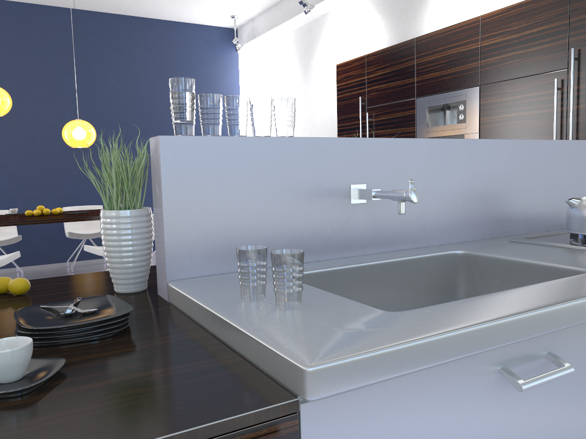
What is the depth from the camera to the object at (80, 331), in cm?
114.0
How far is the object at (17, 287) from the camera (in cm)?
149.9
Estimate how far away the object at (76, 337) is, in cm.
114.1
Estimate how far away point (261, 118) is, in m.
1.50
